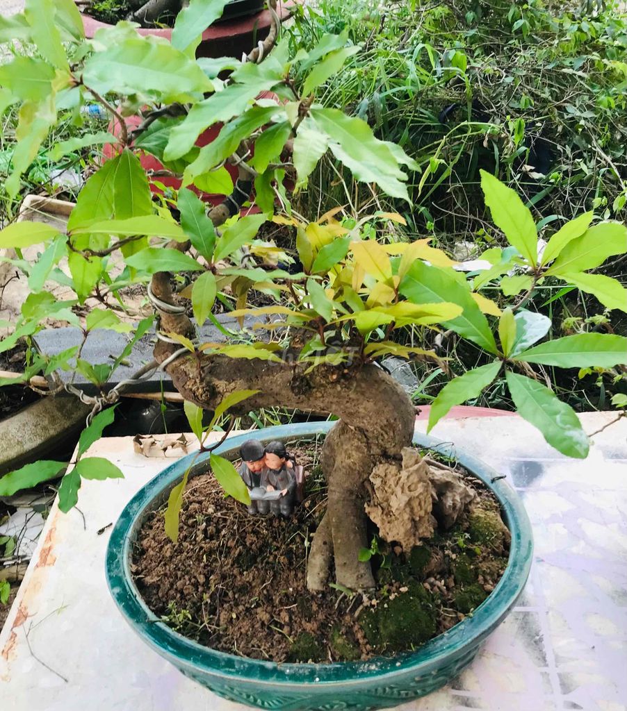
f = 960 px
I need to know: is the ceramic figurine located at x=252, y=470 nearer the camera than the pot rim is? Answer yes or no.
No.

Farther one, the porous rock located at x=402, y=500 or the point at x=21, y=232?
The porous rock located at x=402, y=500.

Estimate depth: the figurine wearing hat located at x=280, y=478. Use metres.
0.807m.

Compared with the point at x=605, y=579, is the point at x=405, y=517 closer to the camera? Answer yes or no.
Yes.

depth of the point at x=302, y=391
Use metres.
0.726m.

